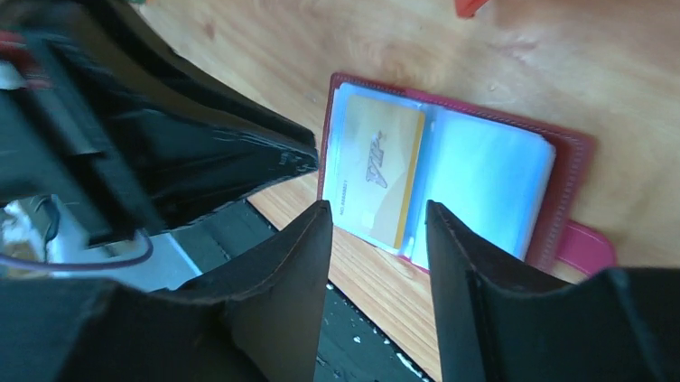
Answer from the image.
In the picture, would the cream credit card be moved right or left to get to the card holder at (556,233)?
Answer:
Right.
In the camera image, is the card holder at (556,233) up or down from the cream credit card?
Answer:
Down.
